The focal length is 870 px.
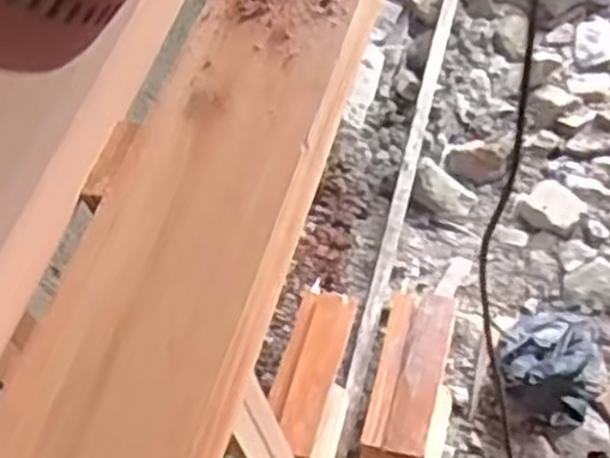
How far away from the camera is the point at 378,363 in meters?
1.371

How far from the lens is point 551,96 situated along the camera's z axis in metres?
1.708

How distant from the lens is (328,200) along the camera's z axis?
156.7 cm

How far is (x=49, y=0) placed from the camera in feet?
0.862

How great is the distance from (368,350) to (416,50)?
680mm

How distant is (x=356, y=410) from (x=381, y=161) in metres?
0.506

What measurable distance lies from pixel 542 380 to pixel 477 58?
724 millimetres

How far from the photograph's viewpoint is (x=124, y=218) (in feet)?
1.643

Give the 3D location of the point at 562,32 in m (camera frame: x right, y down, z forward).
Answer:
(0.535, -0.407, 1.794)

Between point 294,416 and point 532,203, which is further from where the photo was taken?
point 532,203

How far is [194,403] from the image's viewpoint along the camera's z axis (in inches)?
16.58

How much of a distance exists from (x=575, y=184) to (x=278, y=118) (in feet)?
3.836

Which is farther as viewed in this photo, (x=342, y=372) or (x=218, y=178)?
(x=342, y=372)

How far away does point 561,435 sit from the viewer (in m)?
1.328

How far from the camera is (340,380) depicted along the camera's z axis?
134.4 centimetres

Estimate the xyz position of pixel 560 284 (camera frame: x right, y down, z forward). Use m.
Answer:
(0.434, 0.095, 1.471)

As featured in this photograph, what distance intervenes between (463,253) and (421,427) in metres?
0.386

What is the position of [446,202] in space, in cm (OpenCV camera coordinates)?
(25.4, -4.8, 155.7)

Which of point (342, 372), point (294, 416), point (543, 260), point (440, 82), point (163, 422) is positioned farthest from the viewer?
point (440, 82)

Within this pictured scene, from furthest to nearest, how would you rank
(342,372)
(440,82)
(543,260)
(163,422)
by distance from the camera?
(440,82) → (543,260) → (342,372) → (163,422)

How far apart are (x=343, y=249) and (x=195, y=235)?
102.6 cm

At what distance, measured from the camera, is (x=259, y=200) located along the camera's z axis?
0.494m

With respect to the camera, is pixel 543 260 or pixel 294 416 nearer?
pixel 294 416
